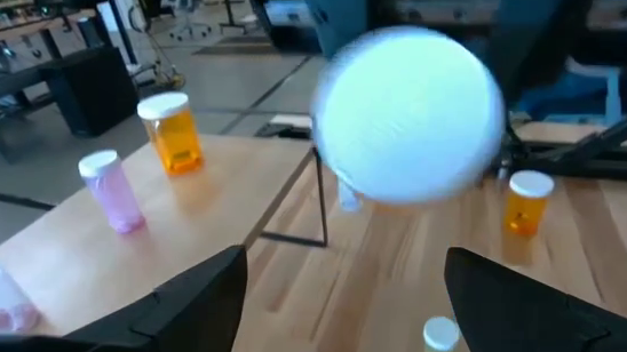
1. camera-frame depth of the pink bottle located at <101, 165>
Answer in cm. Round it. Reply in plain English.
The z-distance from the camera to the pink bottle located at <101, 165> is 26 cm.
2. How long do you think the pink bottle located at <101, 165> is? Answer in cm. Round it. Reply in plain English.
The span of the pink bottle located at <101, 165> along its longest direction is 6 cm.
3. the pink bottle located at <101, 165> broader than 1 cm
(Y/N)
Y
